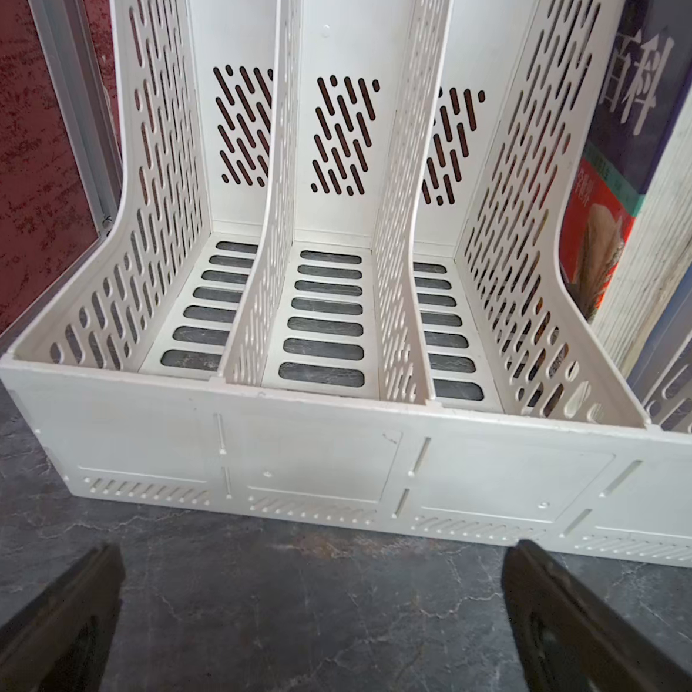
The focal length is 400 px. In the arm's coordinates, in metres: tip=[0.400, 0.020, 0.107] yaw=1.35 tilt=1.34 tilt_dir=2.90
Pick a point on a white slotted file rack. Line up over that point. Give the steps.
White slotted file rack: pixel (315, 345)
Going straight down, the gripper lands at: (295, 670)
Offset right in the picture ~ 0.009 m
Offset up in the picture ~ 0.175 m
Picture right, in the arm's axes = (cos(yaw), sin(yaw)) = (cos(1.35), sin(1.35)) = (0.219, 0.976)
Picture up, in the arm's axes = (-sin(yaw), cos(yaw)) = (-0.976, 0.219)
Move = offset right * picture right + offset up * picture up = 0.009 * (0.219, 0.976) + 0.175 * (-0.976, 0.219) = (-0.169, 0.047) m
New position = tip + move = (0.400, 0.020) + (-0.169, 0.047) = (0.231, 0.067) m
Distance to move = sqrt((-0.169)**2 + 0.047**2) = 0.175 m
Lined up before the move (within 0.02 m)? 0.175 >= 0.02, so no
